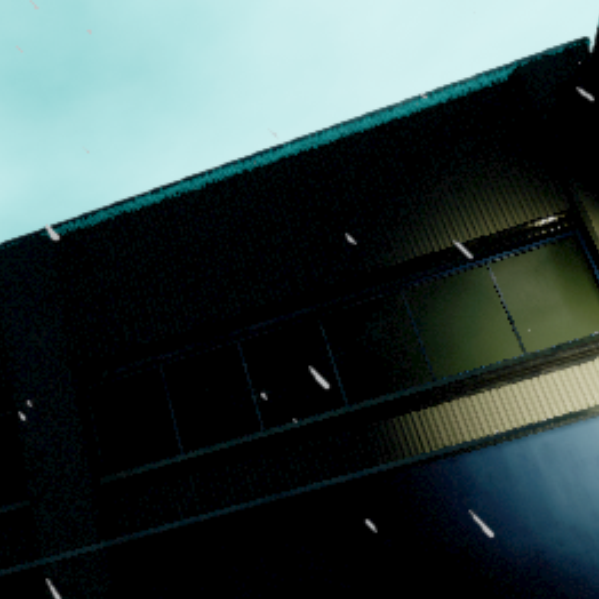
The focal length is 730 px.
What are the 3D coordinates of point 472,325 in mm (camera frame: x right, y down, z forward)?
(2202, 453, 10402)

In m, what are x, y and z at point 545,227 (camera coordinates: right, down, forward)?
(3.12, -0.79, 10.85)

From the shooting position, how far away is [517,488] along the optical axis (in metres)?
9.24

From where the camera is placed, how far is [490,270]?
10.7 m

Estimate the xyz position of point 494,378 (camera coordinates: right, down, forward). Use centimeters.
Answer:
(242, 109, 991)

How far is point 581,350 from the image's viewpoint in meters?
10.0

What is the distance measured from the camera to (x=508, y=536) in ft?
29.4

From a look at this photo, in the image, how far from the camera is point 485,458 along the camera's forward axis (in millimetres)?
9430

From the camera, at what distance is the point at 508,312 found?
10429 mm

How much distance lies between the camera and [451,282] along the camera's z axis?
35.1ft

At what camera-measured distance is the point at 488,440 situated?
9.27m

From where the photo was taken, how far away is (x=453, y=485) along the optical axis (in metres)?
9.28
